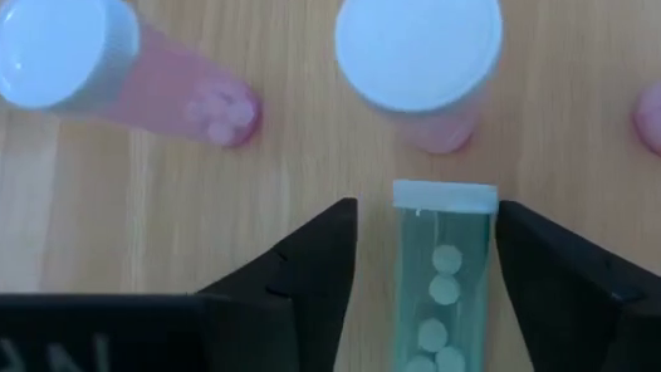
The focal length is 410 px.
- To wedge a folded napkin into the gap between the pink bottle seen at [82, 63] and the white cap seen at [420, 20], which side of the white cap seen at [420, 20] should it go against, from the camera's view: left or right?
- Left.
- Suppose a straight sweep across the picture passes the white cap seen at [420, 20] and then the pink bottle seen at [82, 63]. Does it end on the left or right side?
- Left.
